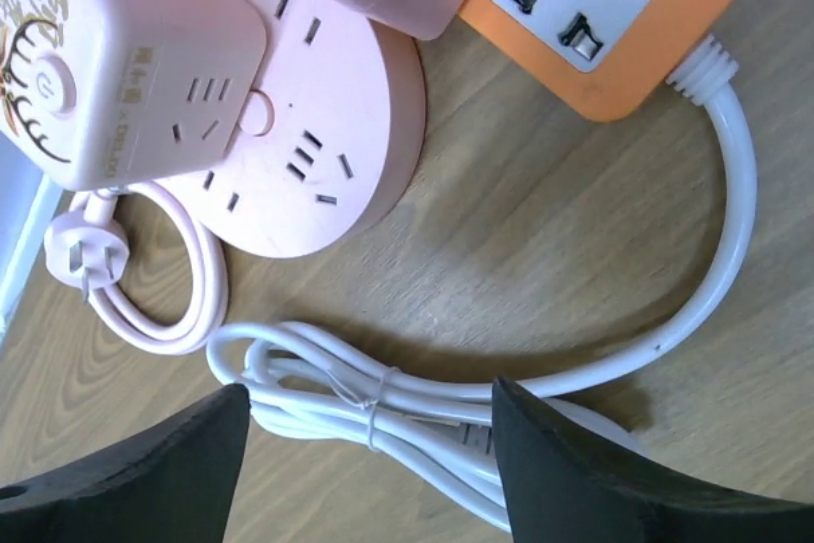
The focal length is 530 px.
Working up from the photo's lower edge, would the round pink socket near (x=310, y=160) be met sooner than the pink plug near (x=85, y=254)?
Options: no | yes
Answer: no
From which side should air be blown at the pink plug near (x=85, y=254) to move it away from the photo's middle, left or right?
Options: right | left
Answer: right
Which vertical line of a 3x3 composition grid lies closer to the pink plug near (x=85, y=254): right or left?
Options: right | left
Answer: left
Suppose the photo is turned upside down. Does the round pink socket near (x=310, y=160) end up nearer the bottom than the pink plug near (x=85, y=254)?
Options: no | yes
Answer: yes
